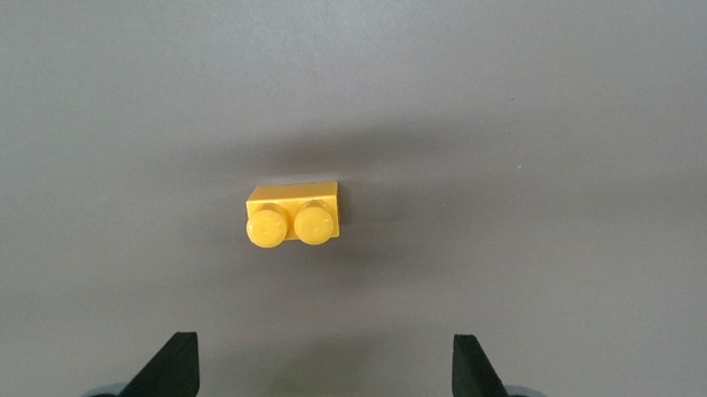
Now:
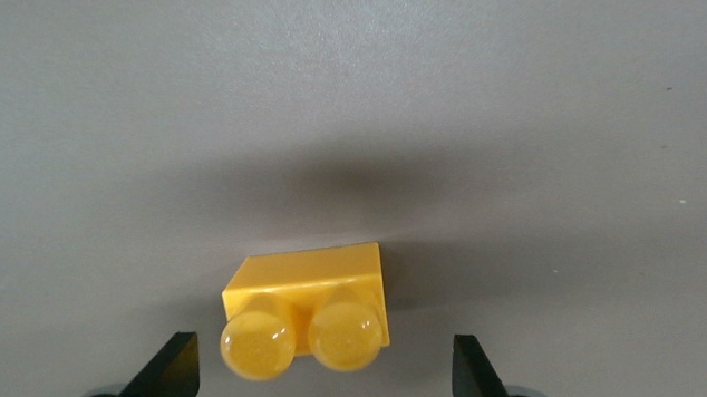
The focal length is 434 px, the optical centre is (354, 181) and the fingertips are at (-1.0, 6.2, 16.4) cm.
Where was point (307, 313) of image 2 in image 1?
[293, 216]
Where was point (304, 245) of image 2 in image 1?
[292, 181]
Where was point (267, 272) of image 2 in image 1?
[270, 193]
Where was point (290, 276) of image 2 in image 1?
[284, 195]
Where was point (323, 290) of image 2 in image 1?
[303, 203]
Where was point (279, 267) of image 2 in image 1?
[277, 191]
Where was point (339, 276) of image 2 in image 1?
[312, 196]
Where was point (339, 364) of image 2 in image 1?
[311, 240]
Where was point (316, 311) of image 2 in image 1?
[298, 213]
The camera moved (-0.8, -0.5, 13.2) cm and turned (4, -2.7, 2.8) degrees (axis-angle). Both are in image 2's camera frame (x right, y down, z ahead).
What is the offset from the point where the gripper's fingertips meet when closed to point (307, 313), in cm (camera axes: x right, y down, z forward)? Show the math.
Match in image 1: (293, 216)
Lens distortion: small
With the camera's turn undone = (293, 216) rotated by (-4, 2.7, -2.8) degrees = (316, 249)
Shift in y = 249 - 313 = -64 px
Pixels from centre = 249 - 181 = 68 px
Depth = (focal length * move down - pixels from centre * move ahead) / shift = (434 * (-0.5) - 68 * 13.2) / (-64) = (-217 - 897.6) / (-64) = -1114.6 / (-64) = 17.4 cm
Right of the camera = (x - centre x) * depth / focal length = (307 - 354) * 17.4 / 434 = -1.9 cm
Down from the camera = (y - centre y) * depth / focal length = (313 - 181) * 17.4 / 434 = 5.3 cm
Offset = (right, down, depth) - fingertips = (-1.9, 5.3, 17.4) - (-1.0, 6.2, 16.4) = (-0.9, -0.9, 1.0) cm
Would closing now pinch that exact spot? maybe
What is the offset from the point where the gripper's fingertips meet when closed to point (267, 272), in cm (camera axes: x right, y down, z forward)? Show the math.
Match in image 1: (270, 193)
Lens distortion: small
With the camera's turn undone = (270, 193) rotated by (-4, 2.7, -2.8) degrees = (292, 227)
Shift in y = 227 - 272 = -45 px
Pixels from centre = 227 - 181 = 46 px
Depth = (focal length * move down - pixels from centre * move ahead) / shift = (434 * (-0.5) - 46 * 13.2) / (-45) = (-217 - 607.2) / (-45) = -824.2 / (-45) = 18.3 cm
Right of the camera = (x - centre x) * depth / focal length = (267 - 354) * 18.3 / 434 = -3.7 cm
Down from the camera = (y - centre y) * depth / focal length = (272 - 181) * 18.3 / 434 = 3.8 cm
Offset = (right, down, depth) - fingertips = (-3.7, 3.8, 18.3) - (-1.0, 6.2, 16.4) = (-2.7, -2.4, 1.9) cm
Would closing now pinch that exact spot? no
